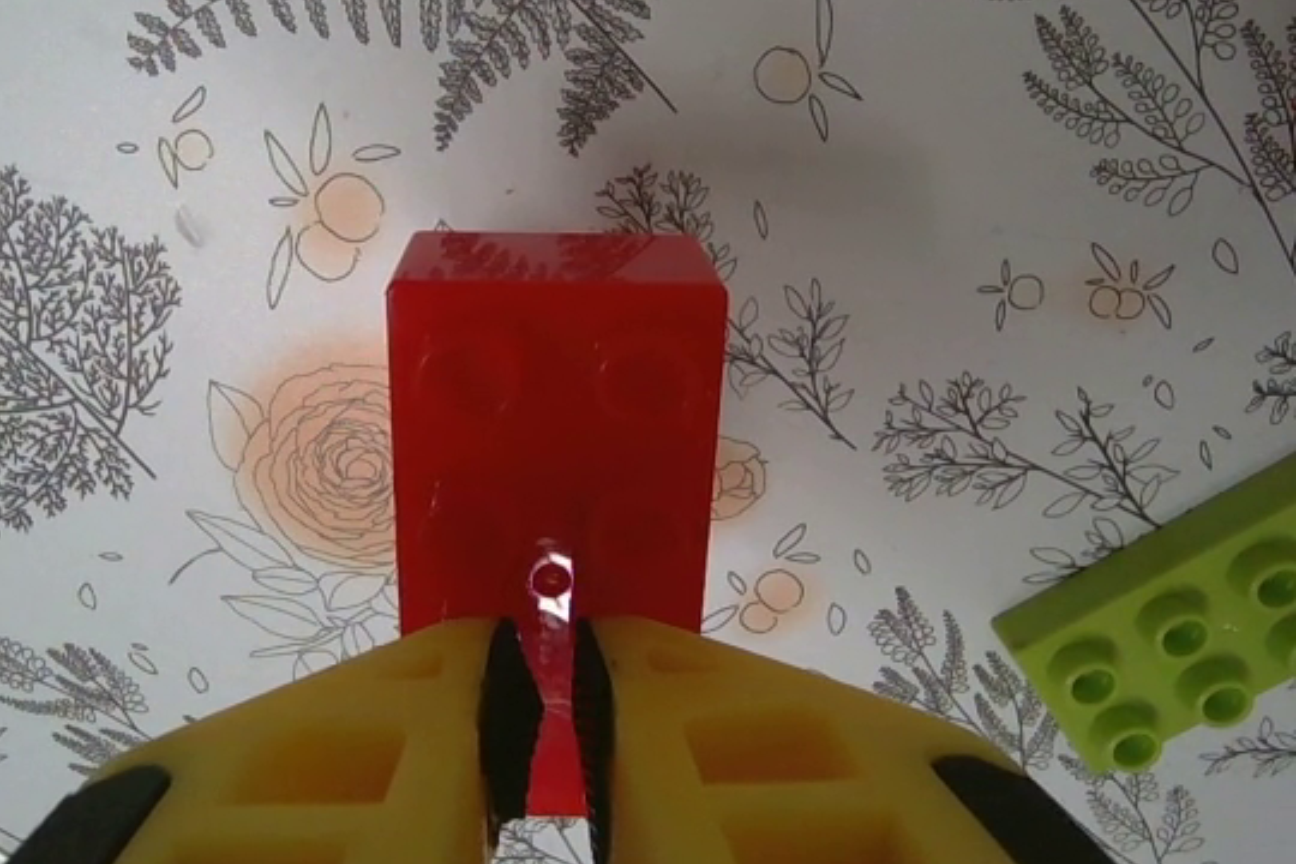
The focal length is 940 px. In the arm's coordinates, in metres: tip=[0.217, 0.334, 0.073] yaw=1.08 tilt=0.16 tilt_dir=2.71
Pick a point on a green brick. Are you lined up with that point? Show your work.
Green brick: at (1179, 637)
Where the gripper would land: (546, 617)
Error right in the picture ≈ 0.104 m
Error up in the picture ≈ -0.036 m
Picture right, in the arm's axes = (cos(yaw), sin(yaw)) = (cos(1.08), sin(1.08)) = (0.471, 0.882)
Picture up, in the arm's axes = (-sin(yaw), cos(yaw)) = (-0.882, 0.471)
Move = error right * picture right + error up * picture up = 0.104 * (0.471, 0.882) + (-0.036) * (-0.882, 0.471) = (0.081, 0.075) m
New position = tip + move = (0.217, 0.334) + (0.081, 0.075) = (0.298, 0.409) m
Length of the move = sqrt(0.081^2 + 0.075^2) = 0.110 m
Lined up (within 0.02 m)? 0.110 >= 0.02, so no
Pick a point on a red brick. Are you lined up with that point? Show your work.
Red brick: at (558, 423)
Where the gripper would land: (546, 617)
Error right in the picture ≈ 0.002 m
Error up in the picture ≈ 0.022 m
Picture right, in the arm's axes = (cos(yaw), sin(yaw)) = (cos(1.08), sin(1.08)) = (0.471, 0.882)
Picture up, in the arm's axes = (-sin(yaw), cos(yaw)) = (-0.882, 0.471)
Move = error right * picture right + error up * picture up = 0.002 * (0.471, 0.882) + 0.022 * (-0.882, 0.471) = (-0.018, 0.012) m
New position = tip + move = (0.217, 0.334) + (-0.018, 0.012) = (0.199, 0.346) m
Length of the move = sqrt((-0.018)^2 + 0.012^2) = 0.022 m
Lined up (within 0.02 m)? 0.022 >= 0.02, so no
